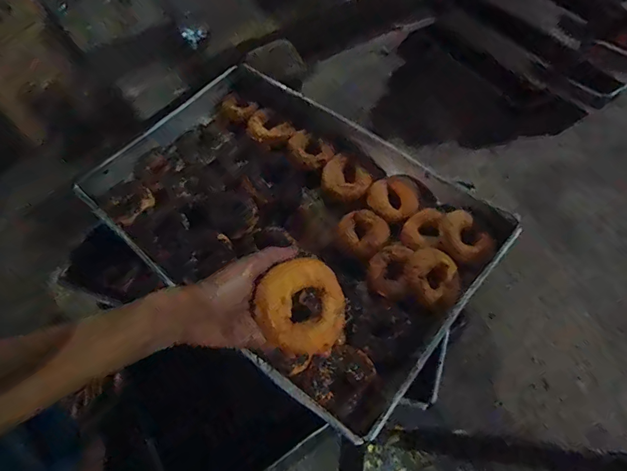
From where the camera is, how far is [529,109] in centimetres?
109.8

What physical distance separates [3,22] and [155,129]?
13.92 inches

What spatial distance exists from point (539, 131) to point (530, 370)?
0.651 metres

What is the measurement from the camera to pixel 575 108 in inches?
39.72

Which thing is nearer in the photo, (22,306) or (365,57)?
(22,306)

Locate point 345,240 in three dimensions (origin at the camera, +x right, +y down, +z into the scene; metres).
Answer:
(0.052, 0.009, 0.674)

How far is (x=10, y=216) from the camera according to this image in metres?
1.003

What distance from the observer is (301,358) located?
1.828 feet

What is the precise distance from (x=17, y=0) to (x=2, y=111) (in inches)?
12.41

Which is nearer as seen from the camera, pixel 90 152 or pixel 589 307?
pixel 589 307

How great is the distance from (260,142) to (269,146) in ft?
0.066

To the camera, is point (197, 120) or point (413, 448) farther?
point (197, 120)

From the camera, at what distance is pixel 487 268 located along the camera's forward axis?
0.572m

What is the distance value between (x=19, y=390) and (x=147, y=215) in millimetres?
401

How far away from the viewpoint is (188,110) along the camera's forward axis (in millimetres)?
797

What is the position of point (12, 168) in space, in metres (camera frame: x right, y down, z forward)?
(-0.787, -0.175, 1.079)

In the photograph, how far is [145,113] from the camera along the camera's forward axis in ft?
3.610

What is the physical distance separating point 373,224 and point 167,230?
34.2 cm

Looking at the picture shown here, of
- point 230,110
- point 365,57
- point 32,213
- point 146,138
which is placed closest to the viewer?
point 146,138

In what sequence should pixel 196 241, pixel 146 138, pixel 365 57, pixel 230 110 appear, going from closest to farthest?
1. pixel 196 241
2. pixel 146 138
3. pixel 230 110
4. pixel 365 57

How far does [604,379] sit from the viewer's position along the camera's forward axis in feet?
2.339

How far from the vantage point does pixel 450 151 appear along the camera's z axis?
0.999 meters

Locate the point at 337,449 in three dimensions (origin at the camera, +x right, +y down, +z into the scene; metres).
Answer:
(0.038, 0.348, 0.671)
